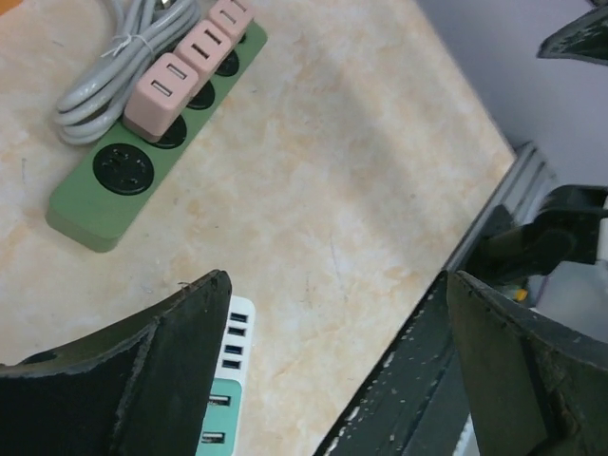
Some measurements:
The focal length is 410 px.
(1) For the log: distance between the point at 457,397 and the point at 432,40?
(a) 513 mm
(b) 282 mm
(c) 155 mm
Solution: (a) 513 mm
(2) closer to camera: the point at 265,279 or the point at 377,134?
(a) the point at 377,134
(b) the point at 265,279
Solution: (b) the point at 265,279
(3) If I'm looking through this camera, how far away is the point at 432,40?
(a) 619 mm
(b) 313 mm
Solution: (a) 619 mm
